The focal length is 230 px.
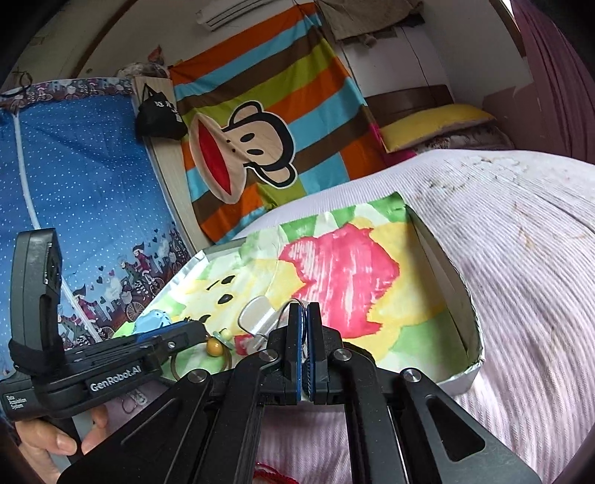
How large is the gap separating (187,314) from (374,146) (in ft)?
3.99

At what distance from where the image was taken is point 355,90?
3.553 feet

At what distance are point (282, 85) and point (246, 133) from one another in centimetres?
43.2

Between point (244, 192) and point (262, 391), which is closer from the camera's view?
point (262, 391)

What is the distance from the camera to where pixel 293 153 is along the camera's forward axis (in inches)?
53.57

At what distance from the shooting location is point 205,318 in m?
0.25

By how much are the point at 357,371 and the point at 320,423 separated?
0.264 ft

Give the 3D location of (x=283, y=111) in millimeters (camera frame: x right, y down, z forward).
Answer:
(-101, -933, 1325)

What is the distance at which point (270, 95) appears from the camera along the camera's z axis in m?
1.31

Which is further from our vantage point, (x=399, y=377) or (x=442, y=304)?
(x=442, y=304)

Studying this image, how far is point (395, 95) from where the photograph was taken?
1.19 m

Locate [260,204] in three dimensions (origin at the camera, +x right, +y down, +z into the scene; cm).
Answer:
(-21.8, -26.5, 126.2)

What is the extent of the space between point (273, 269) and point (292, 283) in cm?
5.0

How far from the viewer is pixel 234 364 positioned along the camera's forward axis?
0.587 feet

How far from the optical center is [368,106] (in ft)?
4.14

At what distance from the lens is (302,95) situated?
4.151 feet

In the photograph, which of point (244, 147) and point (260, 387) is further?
point (244, 147)
